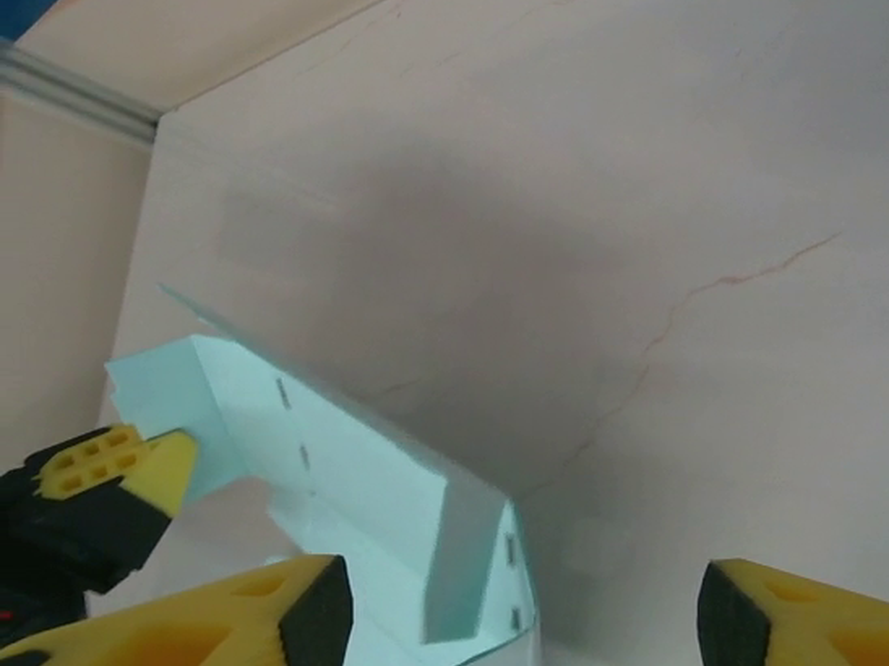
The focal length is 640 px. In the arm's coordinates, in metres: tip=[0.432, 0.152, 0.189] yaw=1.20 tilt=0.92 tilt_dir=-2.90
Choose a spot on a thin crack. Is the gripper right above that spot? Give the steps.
Thin crack: at (683, 302)
Going straight down, the gripper lands at: (814, 544)
Offset right in the image ~ -0.044 m
Offset up in the image ~ 0.101 m
Image right, in the arm's axes = (cos(yaw), sin(yaw)) = (cos(1.20), sin(1.20)) = (0.362, 0.932)
Image up, in the arm's axes = (-sin(yaw), cos(yaw)) = (-0.932, 0.362)
Move = offset right * image right + offset up * image up = -0.044 * (0.362, 0.932) + 0.101 * (-0.932, 0.362) = (-0.110, -0.004) m
New position = tip + move = (0.432, 0.152) + (-0.110, -0.004) = (0.322, 0.148) m
Length of the move = sqrt((-0.110)**2 + (-0.004)**2) = 0.110 m
Lined up (within 0.02 m)? 0.110 >= 0.02, so no
